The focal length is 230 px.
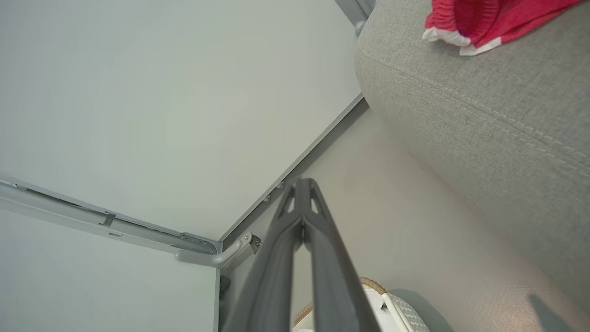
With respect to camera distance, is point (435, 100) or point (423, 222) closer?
point (435, 100)

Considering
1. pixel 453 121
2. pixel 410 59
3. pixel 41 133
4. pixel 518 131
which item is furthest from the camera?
pixel 41 133

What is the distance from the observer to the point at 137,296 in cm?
64.1

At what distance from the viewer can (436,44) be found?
0.219m

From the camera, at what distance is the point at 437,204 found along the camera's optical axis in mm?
475

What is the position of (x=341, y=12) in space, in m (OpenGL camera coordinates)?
(0.121, 0.389, -0.572)

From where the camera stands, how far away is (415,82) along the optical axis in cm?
24.4

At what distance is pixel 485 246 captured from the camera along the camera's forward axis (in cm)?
38.4

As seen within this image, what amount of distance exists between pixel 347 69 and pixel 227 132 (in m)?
0.405

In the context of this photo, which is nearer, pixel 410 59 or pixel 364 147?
pixel 410 59

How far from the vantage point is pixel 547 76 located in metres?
0.137

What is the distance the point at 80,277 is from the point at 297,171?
2.397ft

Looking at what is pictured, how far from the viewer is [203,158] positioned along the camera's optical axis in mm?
737

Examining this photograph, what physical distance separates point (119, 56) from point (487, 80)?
694mm

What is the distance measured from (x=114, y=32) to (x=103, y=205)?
573 mm

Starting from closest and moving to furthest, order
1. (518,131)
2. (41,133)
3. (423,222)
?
(518,131) < (423,222) < (41,133)

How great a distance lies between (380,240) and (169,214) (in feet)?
2.444

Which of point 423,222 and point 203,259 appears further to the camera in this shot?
point 203,259

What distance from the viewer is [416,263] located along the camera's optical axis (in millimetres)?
453

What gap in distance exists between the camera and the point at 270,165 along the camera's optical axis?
2.659 feet

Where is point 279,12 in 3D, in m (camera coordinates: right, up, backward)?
(-0.035, 0.370, -0.546)

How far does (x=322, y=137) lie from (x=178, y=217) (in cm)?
62.5

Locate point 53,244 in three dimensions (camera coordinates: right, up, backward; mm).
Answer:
(-651, -216, -582)
